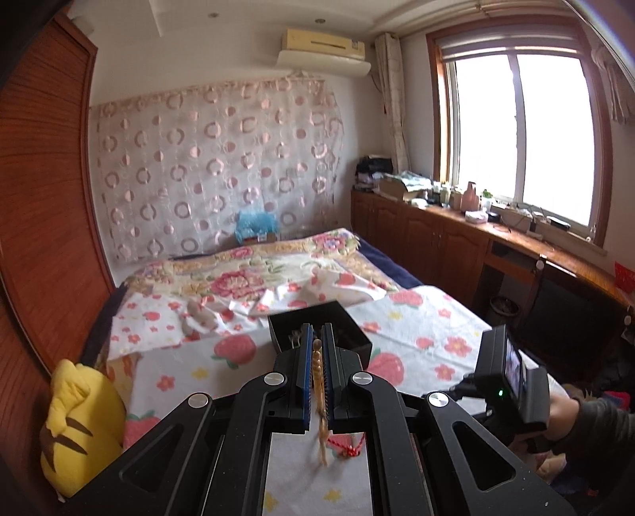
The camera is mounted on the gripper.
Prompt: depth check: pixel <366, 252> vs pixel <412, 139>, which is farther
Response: pixel <412, 139>

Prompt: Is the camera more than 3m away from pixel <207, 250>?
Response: nope

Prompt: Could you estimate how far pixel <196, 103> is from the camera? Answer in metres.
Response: 1.47m

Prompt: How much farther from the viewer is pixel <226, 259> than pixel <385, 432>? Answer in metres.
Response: 1.32m

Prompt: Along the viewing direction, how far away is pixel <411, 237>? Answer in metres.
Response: 1.74m

